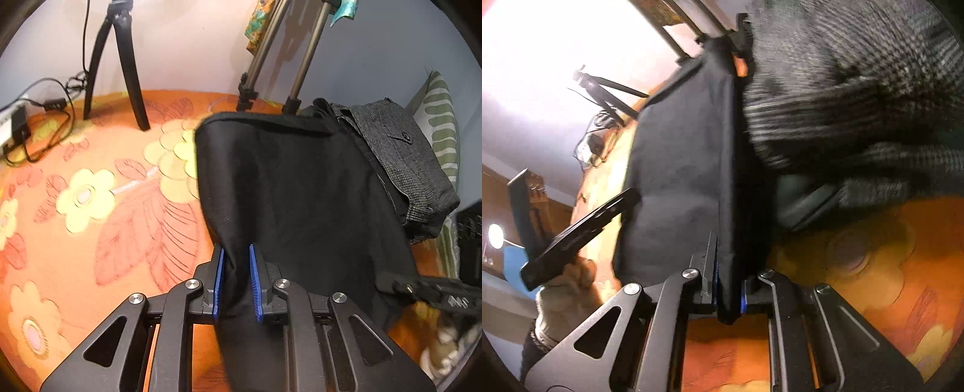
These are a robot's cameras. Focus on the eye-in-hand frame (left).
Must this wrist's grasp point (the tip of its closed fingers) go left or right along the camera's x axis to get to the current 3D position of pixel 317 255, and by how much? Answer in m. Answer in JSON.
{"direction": "right", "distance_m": 0.068}

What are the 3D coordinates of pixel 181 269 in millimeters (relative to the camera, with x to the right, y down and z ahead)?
(-42, 53, 126)

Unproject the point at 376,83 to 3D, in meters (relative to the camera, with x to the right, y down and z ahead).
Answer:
(0.365, -0.304, 0.310)

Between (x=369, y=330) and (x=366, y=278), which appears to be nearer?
(x=369, y=330)

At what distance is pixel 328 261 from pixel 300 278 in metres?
0.035

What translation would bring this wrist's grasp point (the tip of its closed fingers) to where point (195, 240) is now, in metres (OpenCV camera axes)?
(-0.033, -0.002, 0.013)

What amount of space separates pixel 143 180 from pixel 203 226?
7.6 cm

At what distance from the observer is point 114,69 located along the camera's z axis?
0.210m

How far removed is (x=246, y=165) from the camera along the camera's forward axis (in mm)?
154

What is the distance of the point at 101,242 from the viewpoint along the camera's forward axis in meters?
0.116

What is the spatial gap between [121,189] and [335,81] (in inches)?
17.87

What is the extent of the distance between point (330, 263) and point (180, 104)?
0.297 metres

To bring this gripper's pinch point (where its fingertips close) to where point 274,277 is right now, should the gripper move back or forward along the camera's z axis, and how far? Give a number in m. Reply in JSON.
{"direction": "back", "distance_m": 0.043}

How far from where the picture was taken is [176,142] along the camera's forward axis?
0.206 metres

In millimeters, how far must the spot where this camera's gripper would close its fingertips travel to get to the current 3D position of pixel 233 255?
15

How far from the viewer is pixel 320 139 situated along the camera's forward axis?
199mm

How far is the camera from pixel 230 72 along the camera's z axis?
285 mm

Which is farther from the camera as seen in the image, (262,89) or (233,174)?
(262,89)

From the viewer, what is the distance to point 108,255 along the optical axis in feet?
0.372

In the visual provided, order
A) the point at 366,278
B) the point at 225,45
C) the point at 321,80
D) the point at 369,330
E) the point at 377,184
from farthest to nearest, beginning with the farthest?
1. the point at 321,80
2. the point at 225,45
3. the point at 377,184
4. the point at 366,278
5. the point at 369,330

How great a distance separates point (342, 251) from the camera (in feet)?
0.485

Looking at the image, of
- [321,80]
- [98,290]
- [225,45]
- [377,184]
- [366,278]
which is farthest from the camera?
[321,80]

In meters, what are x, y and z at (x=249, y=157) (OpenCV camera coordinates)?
(0.010, -0.036, 0.159)

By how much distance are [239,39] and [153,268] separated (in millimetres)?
348

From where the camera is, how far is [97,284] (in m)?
0.096

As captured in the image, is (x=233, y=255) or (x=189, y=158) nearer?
(x=233, y=255)

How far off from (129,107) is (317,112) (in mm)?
290
